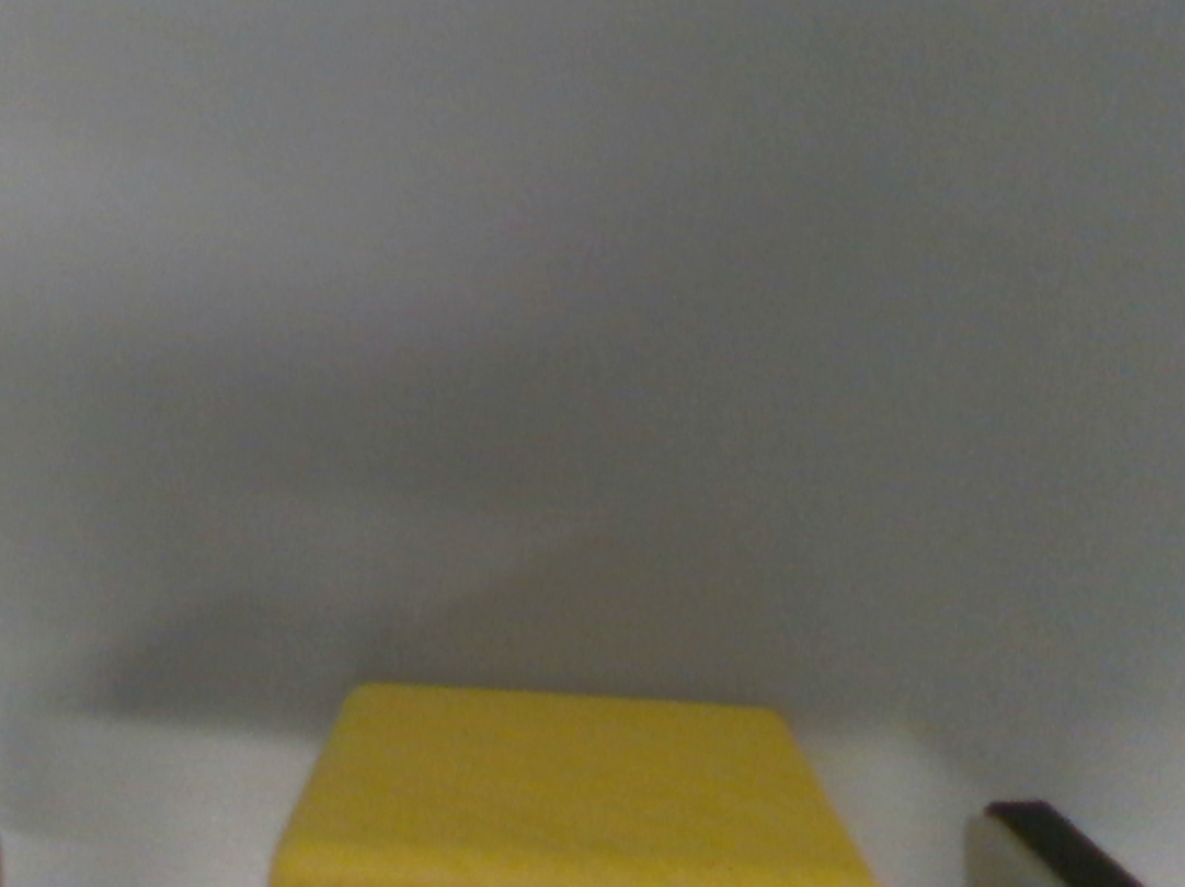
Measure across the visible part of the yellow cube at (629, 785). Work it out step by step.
True size ≈ 4.3 cm
Endpoints: (306, 785), (820, 785)
Apparent size = 820 - 306 = 514 px
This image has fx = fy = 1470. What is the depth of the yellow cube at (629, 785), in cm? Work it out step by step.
Distance from the camera = focal length · true size / apparent size = 1470 · 4.3 / 514 = 12.3 cm
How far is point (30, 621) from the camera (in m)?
0.147
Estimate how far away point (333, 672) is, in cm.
14.7
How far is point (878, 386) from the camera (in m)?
0.145
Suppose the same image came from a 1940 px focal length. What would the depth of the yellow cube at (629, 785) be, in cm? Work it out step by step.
Distance from the camera = focal length · true size / apparent size = 1940 · 4.3 / 514 = 16.2 cm
